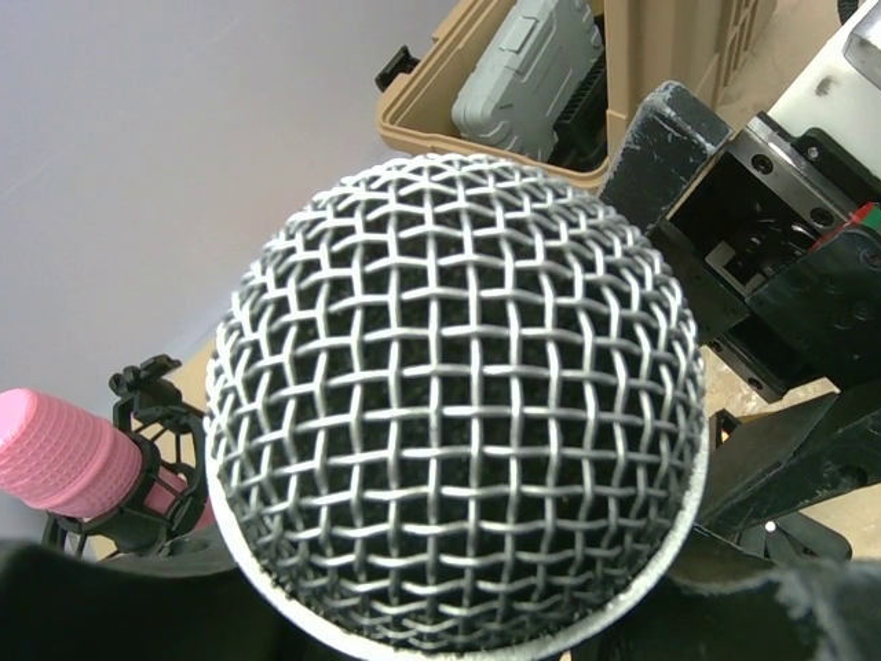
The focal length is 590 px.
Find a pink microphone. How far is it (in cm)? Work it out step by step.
Location: (39, 448)
Edges: (26, 502), (74, 406)
Span in the image = √((74 - 26)² + (502 - 406)²) = 107 px
True span ≈ 4.3 cm
Distance from the camera = focal length × true span / span in the image = 590 × 4.3 / 107 = 23.7 cm
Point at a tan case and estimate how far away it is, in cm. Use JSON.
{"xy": [676, 40], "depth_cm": 30.1}
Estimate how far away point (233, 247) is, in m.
0.69
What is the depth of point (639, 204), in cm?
15.7
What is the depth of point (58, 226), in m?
0.55
